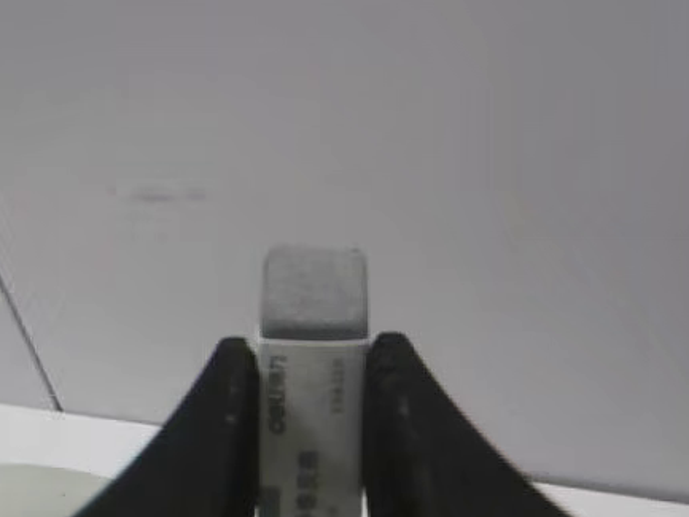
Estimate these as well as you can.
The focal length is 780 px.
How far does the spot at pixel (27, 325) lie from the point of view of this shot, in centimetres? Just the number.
45.9
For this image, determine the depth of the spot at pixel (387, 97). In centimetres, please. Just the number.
30.7
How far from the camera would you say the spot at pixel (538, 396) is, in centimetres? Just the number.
36.5
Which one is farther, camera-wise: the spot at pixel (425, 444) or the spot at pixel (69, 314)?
spot at pixel (69, 314)
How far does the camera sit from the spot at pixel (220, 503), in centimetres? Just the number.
7.7
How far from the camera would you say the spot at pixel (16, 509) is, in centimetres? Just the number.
37.0
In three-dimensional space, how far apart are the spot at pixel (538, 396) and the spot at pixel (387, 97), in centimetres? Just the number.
15.7
